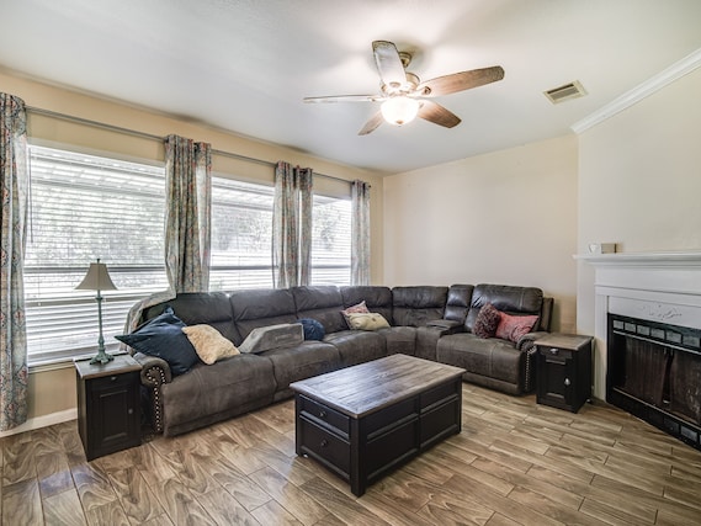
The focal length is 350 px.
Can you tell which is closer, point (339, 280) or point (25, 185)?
point (25, 185)

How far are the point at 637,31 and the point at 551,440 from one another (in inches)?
111

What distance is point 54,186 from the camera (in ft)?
9.53

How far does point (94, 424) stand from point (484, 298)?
4.08 metres

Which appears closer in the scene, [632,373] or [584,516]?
[584,516]

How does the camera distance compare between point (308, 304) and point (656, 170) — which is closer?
point (656, 170)

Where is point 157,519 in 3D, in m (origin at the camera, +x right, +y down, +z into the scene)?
(-1.03, 1.36, 1.83)

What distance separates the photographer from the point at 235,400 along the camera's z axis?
2909mm

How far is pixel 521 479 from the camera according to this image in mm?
2150

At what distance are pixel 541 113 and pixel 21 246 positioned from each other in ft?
15.3

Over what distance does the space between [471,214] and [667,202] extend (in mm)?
2300

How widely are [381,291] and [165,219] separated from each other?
10.0ft

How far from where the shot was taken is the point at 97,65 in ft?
8.38

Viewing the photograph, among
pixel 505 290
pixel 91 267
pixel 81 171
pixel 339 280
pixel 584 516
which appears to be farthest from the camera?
pixel 339 280

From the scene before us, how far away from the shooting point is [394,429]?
87.0 inches

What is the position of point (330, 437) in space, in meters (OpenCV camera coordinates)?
(-0.12, 1.10, 2.17)

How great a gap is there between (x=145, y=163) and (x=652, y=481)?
4626mm

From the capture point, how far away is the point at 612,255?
10.1 ft

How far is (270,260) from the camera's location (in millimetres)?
4382

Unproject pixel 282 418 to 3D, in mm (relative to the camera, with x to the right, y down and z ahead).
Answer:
(-592, 1356, 3012)

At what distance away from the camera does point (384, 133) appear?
3.94 m

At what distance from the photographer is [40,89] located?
2.81m

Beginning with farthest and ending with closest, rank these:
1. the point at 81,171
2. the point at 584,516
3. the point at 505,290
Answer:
the point at 505,290
the point at 81,171
the point at 584,516
